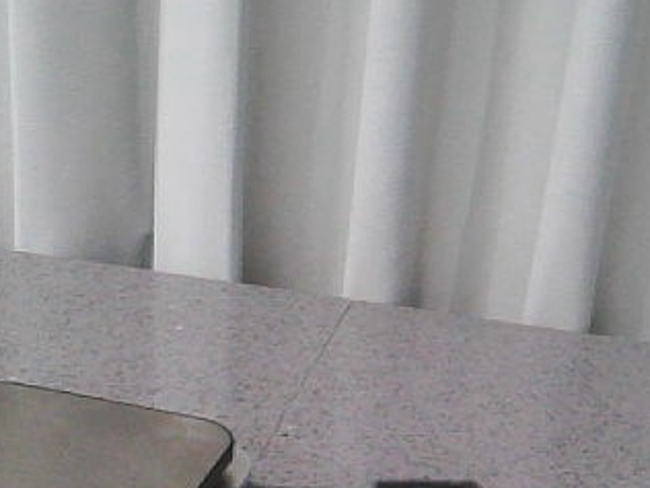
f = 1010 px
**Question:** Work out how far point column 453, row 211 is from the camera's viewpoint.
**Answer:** Somewhere near 733 millimeters.

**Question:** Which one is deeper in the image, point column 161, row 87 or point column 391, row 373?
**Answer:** That's point column 161, row 87.

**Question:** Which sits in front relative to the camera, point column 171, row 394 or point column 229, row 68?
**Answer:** Closer: point column 171, row 394

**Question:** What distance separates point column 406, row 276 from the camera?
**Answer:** It's about 732 millimeters away.

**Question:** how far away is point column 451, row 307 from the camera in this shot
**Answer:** Point column 451, row 307 sits about 753 millimeters away.

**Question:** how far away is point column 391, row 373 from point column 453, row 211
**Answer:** They're about 165 millimeters apart.

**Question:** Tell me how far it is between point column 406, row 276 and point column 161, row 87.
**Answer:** The distance is about 222 millimeters.

